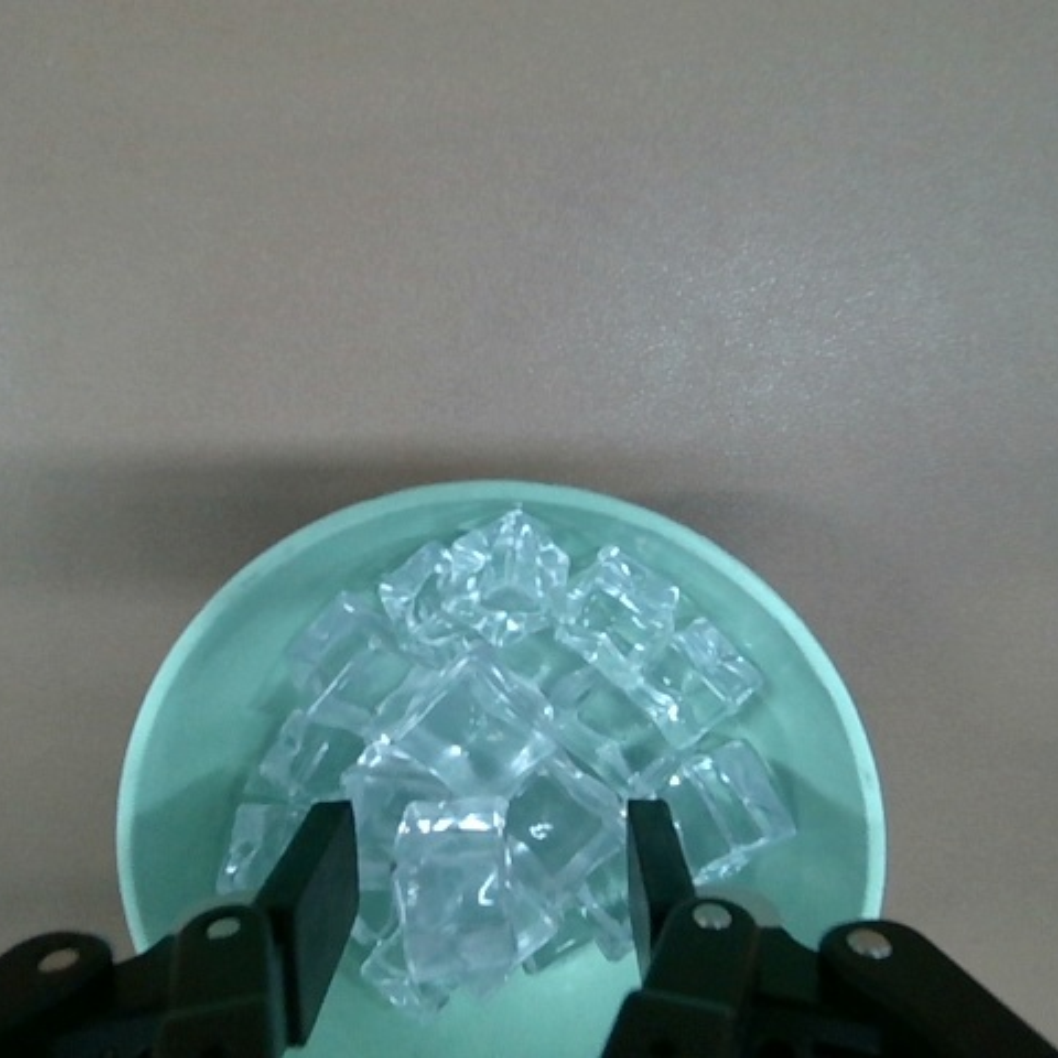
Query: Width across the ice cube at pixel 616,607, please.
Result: 2.2 cm
